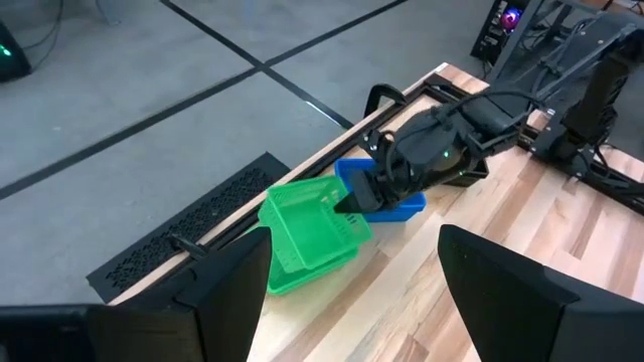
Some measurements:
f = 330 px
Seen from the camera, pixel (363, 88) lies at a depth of 2.36 m.
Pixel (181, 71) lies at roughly 2.28 m from the camera.
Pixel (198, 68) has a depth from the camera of 2.33 m.
